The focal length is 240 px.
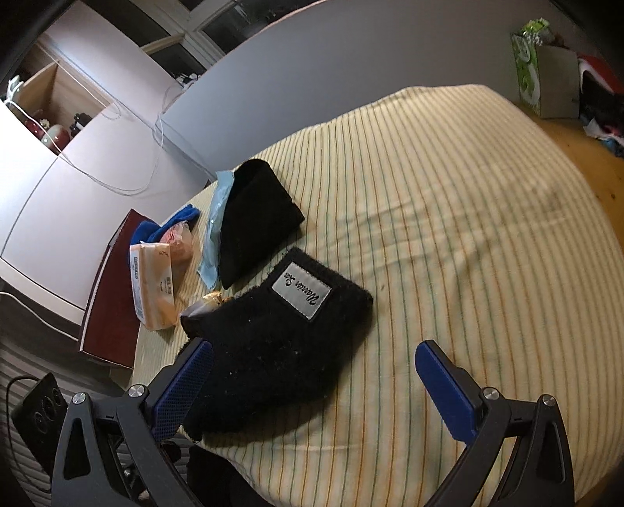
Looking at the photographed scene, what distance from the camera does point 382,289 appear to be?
14.8cm

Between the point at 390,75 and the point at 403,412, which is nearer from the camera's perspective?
the point at 403,412

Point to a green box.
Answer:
[527,74]

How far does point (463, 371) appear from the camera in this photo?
7.6 cm

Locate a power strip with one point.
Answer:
(37, 413)

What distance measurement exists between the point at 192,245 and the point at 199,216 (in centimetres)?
6.7

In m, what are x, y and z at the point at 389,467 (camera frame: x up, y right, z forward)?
(-0.108, 0.041, 0.095)

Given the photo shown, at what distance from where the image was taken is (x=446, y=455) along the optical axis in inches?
3.27

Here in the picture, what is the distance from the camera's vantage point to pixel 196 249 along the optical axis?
0.314 meters

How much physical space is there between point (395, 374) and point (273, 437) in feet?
0.309

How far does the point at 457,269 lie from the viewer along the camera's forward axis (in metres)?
0.126

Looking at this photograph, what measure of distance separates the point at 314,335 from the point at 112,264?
1.350 ft

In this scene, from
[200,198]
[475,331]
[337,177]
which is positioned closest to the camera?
[475,331]

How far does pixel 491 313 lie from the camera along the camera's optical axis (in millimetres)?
105

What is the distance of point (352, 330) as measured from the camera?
143 millimetres

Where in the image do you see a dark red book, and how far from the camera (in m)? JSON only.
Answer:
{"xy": [113, 285], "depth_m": 0.316}

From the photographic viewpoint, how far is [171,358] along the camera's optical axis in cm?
24.0

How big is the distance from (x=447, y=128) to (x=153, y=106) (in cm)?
90.7

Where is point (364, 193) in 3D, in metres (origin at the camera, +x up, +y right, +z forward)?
(0.065, 0.043, 0.192)
